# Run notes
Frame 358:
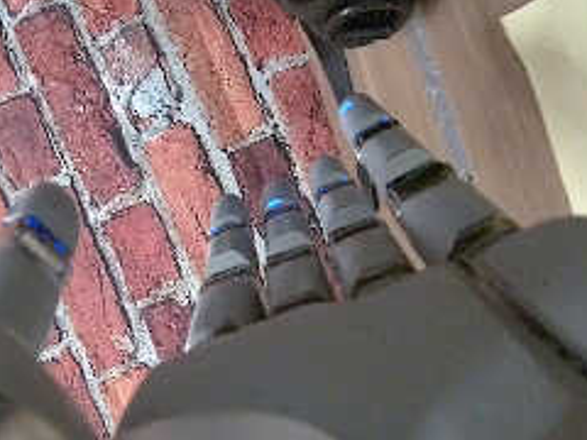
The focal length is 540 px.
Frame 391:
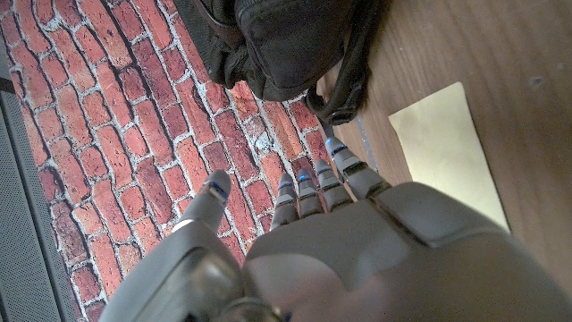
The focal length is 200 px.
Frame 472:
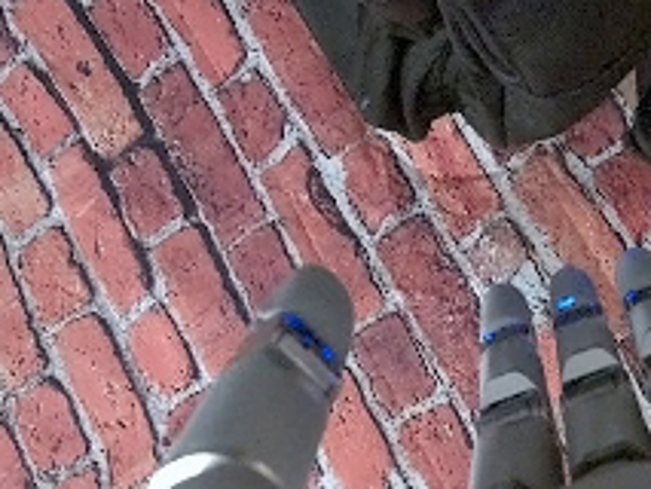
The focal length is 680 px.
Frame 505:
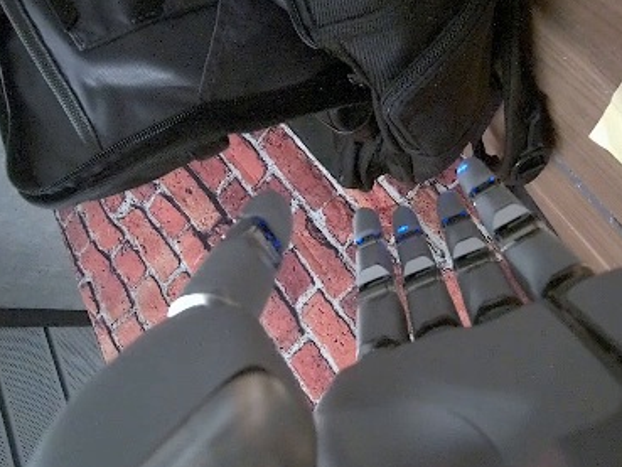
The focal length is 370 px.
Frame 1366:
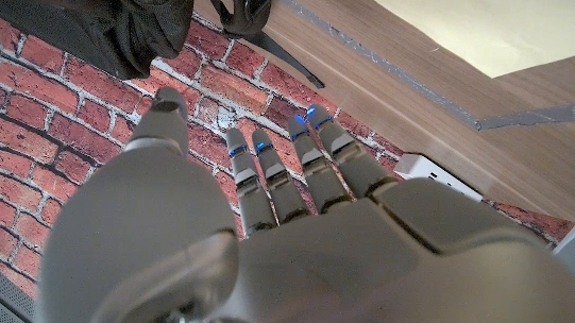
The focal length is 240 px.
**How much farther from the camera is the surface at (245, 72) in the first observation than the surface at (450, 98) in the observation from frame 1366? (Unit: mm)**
272 millimeters

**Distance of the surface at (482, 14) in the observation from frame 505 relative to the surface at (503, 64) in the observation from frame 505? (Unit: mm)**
79 millimeters

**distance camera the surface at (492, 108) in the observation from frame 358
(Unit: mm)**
231 millimeters

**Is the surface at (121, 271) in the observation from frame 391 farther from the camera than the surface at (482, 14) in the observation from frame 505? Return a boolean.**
true

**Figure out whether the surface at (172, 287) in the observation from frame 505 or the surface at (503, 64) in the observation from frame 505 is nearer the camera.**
the surface at (503, 64) in the observation from frame 505

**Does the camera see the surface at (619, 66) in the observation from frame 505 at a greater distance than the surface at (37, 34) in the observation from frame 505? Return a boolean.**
false

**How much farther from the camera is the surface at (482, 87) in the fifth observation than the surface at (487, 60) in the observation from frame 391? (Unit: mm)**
121 millimeters

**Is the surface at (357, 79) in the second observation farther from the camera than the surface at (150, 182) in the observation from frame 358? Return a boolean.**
false

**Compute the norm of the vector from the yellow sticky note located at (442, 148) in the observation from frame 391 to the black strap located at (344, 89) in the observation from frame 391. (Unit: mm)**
98 millimeters

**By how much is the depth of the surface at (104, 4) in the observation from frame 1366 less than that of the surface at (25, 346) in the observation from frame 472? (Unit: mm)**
636 millimeters

